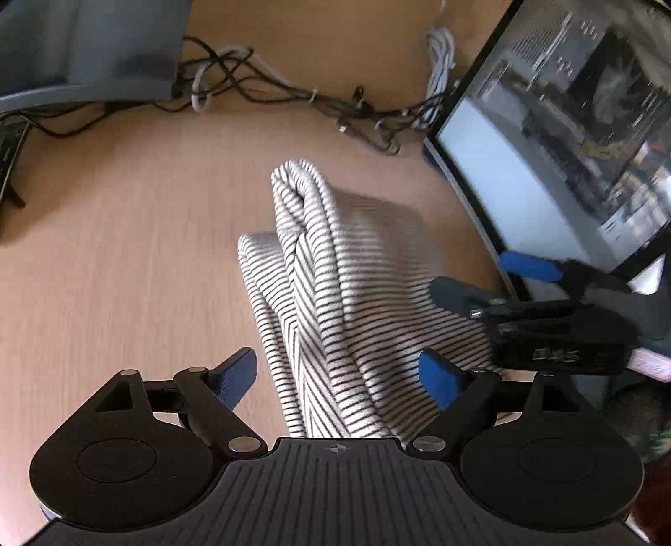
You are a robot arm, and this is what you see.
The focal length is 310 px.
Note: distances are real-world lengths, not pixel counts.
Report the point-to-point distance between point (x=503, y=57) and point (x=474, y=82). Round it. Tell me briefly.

About 6 centimetres apart.

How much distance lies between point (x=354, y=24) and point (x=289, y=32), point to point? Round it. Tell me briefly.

Just about 9 centimetres.

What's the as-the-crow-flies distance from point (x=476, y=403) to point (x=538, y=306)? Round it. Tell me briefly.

That's roughly 8 centimetres.

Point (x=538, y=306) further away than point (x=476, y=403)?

Yep

